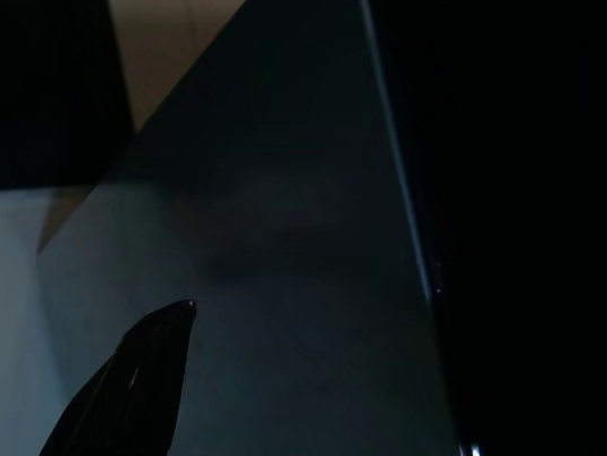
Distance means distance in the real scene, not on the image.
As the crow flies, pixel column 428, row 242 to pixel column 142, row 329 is 2.5 inches.
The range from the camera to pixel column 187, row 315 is 4.3 inches.
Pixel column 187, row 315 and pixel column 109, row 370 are 1.1 inches apart.
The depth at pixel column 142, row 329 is 3.7 inches.
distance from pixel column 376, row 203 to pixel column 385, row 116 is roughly 0.8 inches
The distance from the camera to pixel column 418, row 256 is 4.0 inches.
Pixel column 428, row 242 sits 4.0 inches from the camera.
